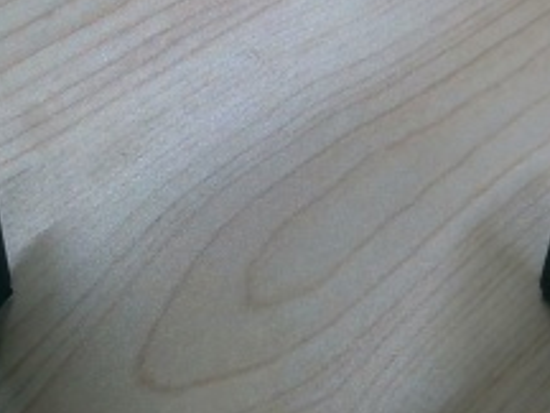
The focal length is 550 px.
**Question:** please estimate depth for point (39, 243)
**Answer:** 9.4 centimetres.

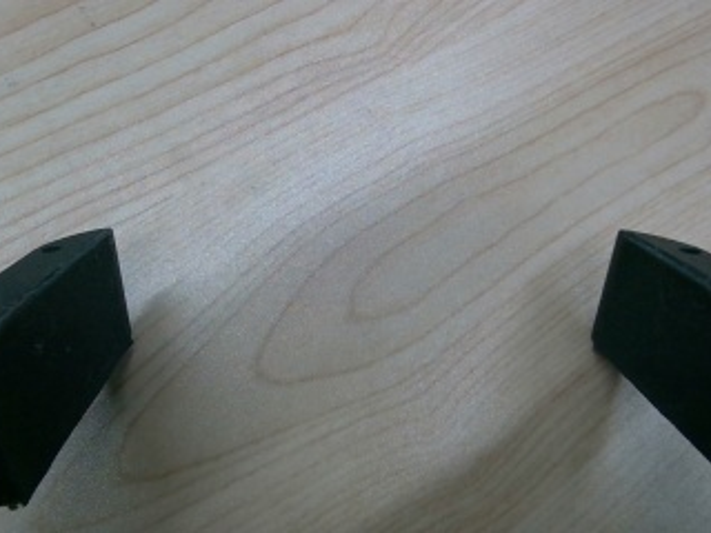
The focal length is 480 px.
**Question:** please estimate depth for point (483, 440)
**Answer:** 8.9 centimetres.

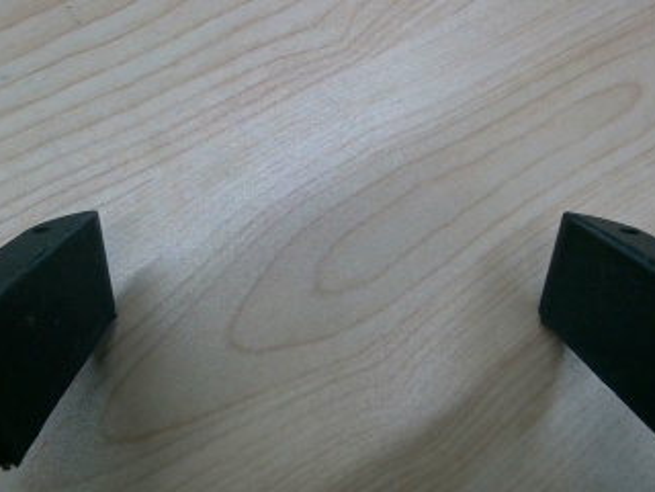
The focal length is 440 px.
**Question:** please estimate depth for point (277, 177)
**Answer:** 10.6 centimetres.

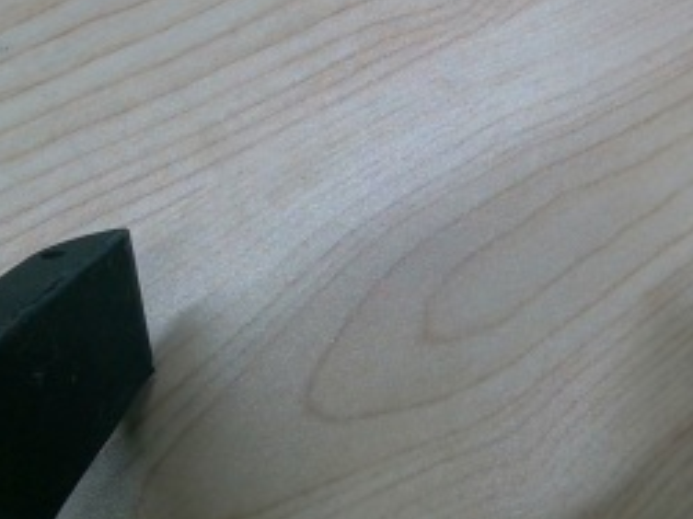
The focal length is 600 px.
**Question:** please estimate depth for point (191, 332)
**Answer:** 9.8 centimetres.

